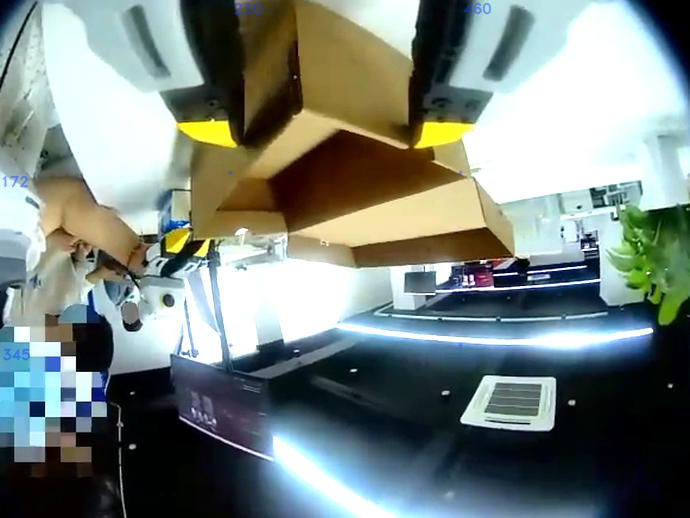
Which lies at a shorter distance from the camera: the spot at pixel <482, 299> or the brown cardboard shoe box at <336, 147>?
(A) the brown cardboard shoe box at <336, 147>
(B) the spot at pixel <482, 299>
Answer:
A
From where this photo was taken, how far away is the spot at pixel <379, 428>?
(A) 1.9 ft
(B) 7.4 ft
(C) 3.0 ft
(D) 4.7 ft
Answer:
B
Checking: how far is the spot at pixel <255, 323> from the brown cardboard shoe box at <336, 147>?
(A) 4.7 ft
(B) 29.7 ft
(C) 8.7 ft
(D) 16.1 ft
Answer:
D
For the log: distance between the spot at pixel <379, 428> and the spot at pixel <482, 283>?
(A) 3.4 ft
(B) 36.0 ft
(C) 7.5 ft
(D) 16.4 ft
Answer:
C
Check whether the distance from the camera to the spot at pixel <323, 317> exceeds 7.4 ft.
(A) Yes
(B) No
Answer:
A
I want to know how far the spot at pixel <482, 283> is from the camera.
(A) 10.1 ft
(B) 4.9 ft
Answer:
A
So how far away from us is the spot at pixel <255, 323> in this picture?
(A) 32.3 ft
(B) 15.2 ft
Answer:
B
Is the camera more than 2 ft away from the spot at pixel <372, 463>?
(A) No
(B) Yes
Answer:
B
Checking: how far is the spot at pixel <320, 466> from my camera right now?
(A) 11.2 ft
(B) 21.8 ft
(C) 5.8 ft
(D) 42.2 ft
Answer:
C
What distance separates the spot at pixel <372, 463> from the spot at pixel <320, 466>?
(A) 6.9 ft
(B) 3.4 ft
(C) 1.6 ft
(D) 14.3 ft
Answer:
C
